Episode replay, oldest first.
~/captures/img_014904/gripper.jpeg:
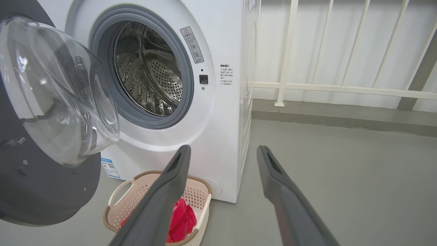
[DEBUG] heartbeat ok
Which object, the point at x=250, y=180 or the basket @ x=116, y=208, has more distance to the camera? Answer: the point at x=250, y=180
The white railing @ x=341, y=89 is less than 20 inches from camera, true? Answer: no
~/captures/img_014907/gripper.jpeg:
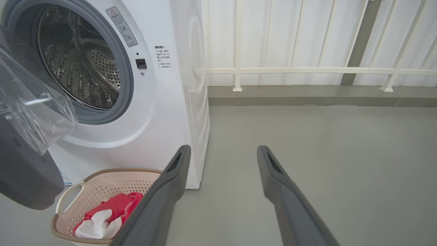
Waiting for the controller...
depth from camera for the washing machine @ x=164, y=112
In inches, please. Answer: 17.1 inches
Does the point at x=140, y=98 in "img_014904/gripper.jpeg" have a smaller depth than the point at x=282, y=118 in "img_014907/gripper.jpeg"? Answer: yes
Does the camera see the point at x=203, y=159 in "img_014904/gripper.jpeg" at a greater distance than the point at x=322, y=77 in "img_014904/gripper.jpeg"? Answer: no
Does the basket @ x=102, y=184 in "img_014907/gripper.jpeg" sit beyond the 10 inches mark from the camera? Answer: yes
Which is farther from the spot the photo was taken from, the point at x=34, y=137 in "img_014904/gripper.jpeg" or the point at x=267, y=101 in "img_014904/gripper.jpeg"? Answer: the point at x=267, y=101 in "img_014904/gripper.jpeg"
